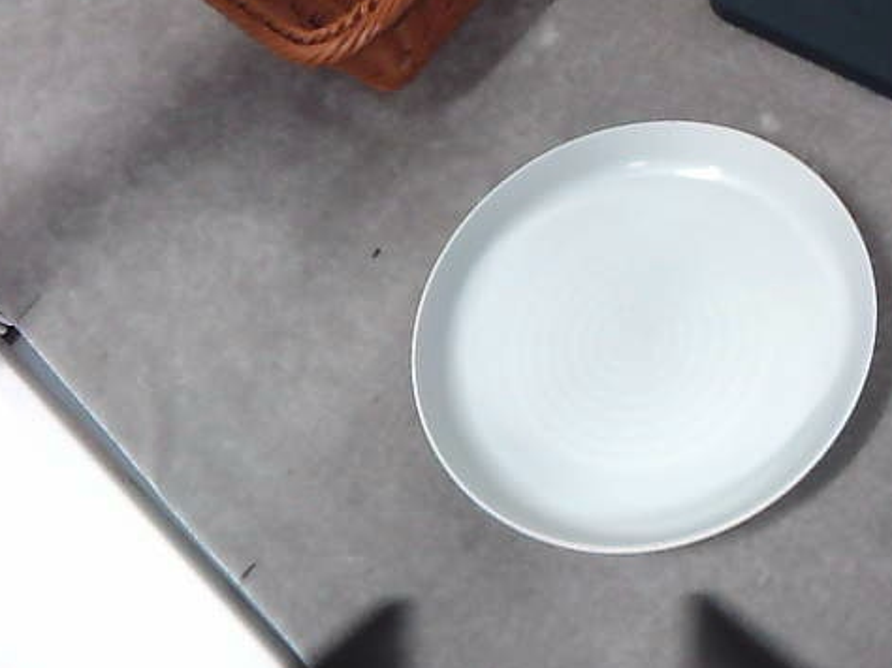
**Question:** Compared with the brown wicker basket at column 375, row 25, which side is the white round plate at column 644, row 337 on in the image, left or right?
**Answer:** right

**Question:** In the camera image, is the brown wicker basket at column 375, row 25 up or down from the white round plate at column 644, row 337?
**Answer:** up

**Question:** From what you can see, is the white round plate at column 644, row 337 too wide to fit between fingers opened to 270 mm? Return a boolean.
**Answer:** False

